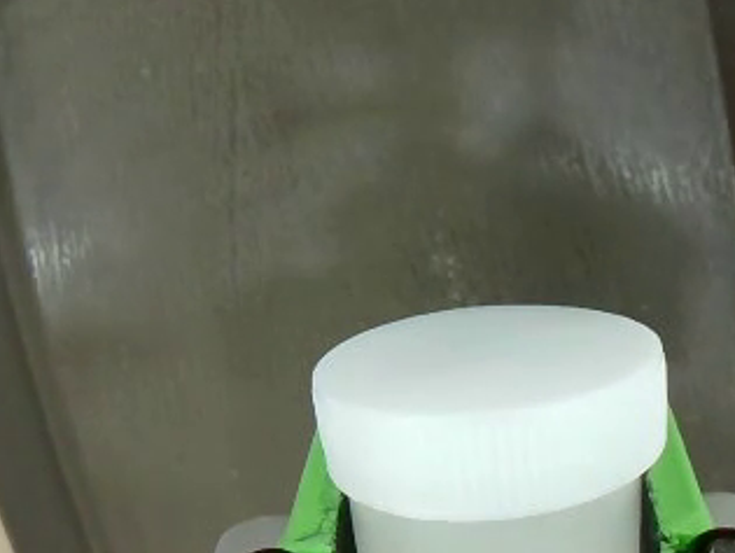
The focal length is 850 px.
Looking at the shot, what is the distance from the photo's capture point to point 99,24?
0.259m

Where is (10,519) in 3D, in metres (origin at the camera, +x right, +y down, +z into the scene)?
(-0.129, 0.085, 0.277)

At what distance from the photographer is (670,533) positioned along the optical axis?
0.349 ft

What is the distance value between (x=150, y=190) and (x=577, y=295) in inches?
5.46

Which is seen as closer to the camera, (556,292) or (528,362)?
(528,362)

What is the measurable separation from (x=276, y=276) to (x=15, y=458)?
0.387 feet

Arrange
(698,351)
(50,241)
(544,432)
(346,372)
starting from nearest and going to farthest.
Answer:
(544,432)
(346,372)
(698,351)
(50,241)

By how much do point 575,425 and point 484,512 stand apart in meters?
0.017

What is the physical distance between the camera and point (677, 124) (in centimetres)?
23.6

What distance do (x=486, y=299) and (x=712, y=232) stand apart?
0.072 m

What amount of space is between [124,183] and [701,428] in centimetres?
20.2

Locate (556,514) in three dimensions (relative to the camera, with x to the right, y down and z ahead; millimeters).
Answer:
(25, 33, 110)

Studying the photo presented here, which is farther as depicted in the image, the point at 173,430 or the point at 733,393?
the point at 173,430

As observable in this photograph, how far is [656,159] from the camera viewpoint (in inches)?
9.41

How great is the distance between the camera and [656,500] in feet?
0.376

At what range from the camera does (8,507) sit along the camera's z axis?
0.277 metres

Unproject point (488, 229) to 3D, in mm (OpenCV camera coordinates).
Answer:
(36, -14, 252)

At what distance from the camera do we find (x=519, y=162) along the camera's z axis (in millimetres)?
246

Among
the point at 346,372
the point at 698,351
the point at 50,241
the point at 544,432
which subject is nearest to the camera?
the point at 544,432

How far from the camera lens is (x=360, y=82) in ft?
0.817

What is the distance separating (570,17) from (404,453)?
167mm

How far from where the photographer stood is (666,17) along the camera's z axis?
0.756 feet

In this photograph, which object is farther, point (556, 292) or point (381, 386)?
point (556, 292)
